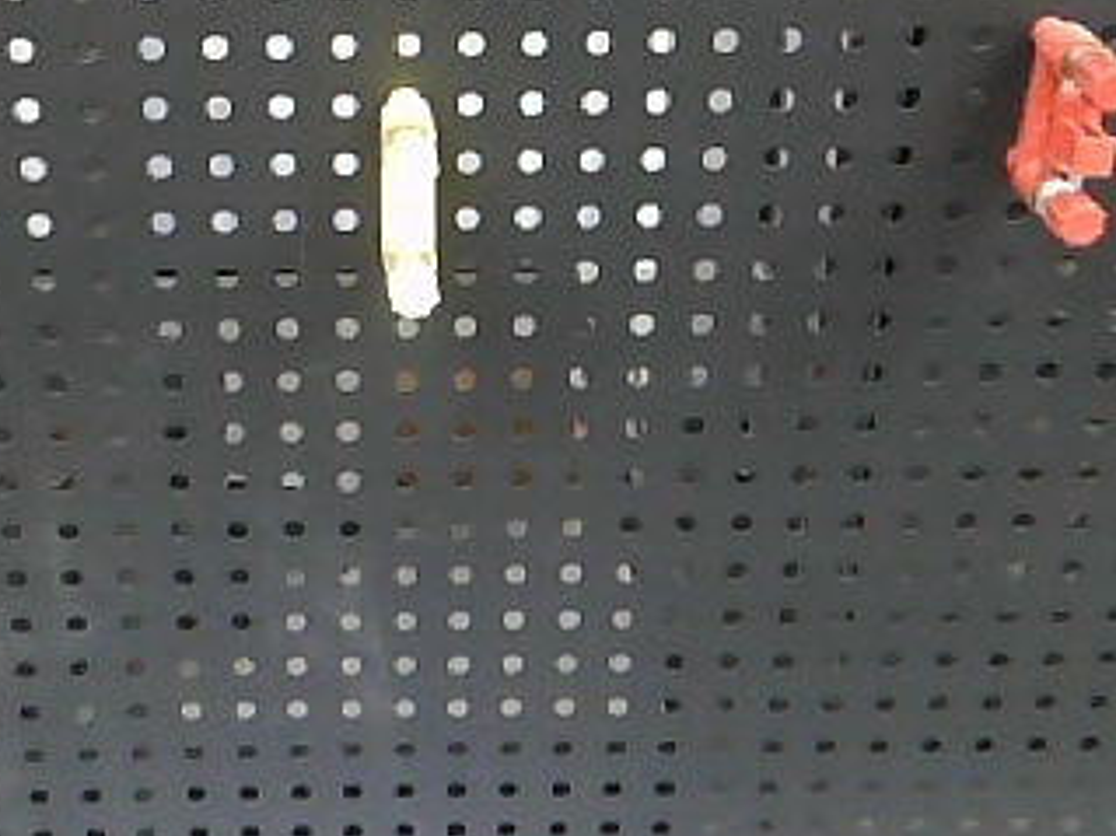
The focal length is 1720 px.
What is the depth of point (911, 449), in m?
0.480
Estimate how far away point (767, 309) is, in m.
0.459
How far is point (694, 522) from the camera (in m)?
0.484
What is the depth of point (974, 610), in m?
0.504
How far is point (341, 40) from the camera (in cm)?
42.6
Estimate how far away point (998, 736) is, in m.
0.524
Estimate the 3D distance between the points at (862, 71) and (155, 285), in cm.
18.9
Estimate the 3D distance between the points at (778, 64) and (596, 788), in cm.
23.3
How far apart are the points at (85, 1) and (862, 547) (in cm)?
26.3
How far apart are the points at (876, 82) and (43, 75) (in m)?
0.208
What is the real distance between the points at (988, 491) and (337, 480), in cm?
18.4
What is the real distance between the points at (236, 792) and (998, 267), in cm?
27.1
